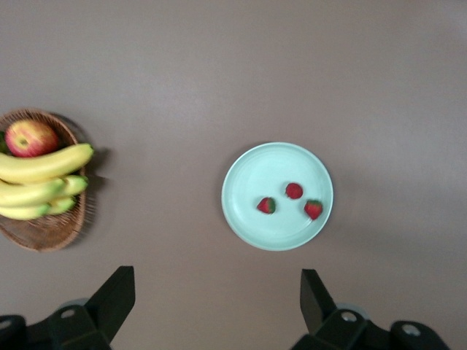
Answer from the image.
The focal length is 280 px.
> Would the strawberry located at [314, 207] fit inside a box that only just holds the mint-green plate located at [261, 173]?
yes
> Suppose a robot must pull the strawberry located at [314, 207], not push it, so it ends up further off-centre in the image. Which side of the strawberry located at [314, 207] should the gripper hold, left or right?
right
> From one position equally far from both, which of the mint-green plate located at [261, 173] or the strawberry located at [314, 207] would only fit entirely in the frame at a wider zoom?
the mint-green plate
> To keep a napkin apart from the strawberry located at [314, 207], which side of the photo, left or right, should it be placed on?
left
